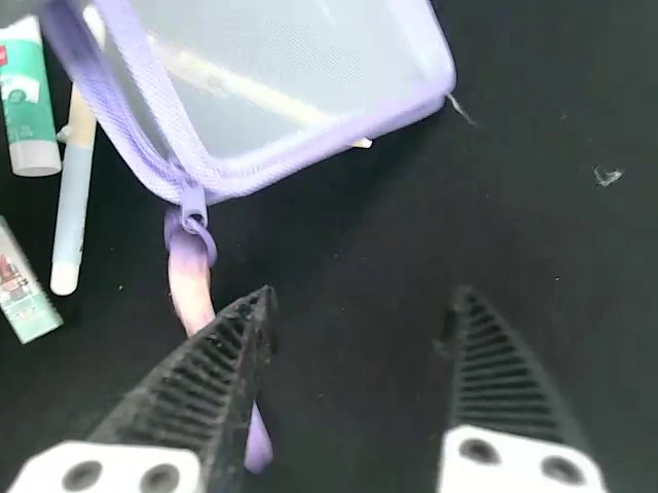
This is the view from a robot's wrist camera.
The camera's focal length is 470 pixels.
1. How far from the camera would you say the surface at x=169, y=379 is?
Somewhere near 9.5 cm.
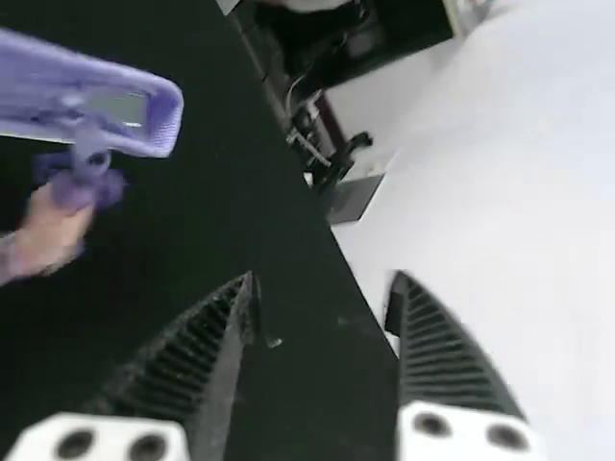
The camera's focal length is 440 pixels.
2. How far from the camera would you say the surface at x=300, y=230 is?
Somewhere near 47.7 cm.
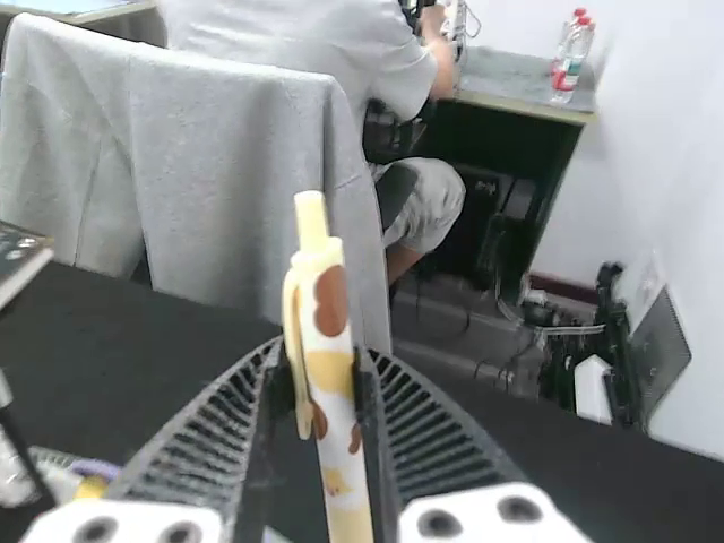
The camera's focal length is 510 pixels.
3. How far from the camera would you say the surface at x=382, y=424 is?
Somewhere near 9.9 cm.
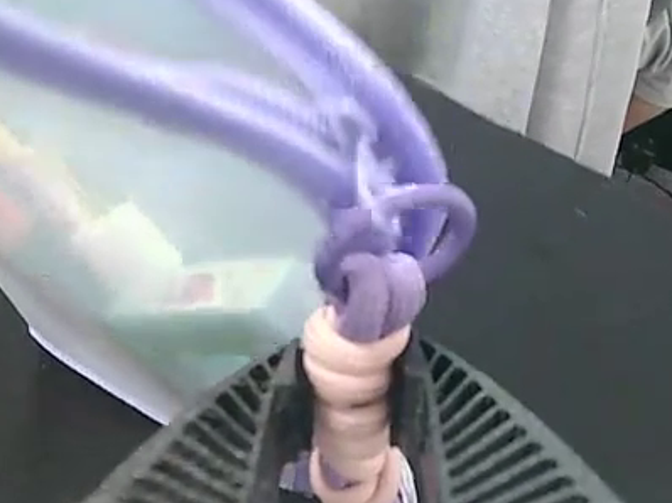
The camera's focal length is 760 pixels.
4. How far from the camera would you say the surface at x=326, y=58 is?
Somewhere near 11.2 cm.
